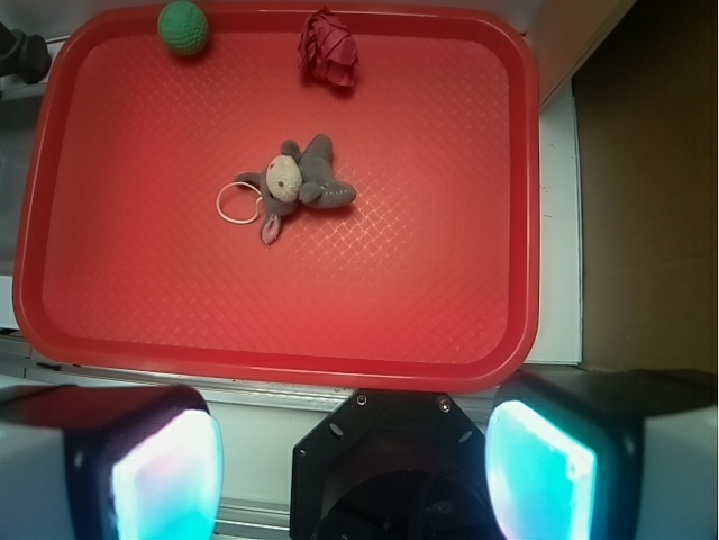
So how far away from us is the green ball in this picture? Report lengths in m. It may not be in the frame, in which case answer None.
Roughly 0.284 metres.
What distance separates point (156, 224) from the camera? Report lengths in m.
Somewhere near 0.308 metres.
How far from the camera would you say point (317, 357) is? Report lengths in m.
It's 0.295 metres away.
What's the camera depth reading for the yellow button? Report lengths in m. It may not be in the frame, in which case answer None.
None
